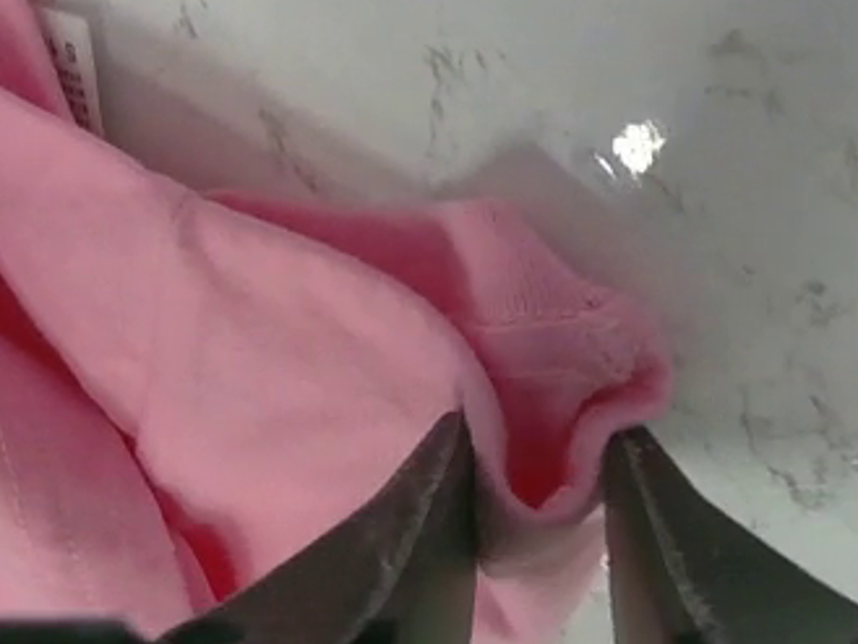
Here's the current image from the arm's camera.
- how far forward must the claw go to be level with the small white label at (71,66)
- About 2.0in.
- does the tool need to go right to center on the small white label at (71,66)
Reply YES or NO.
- NO.
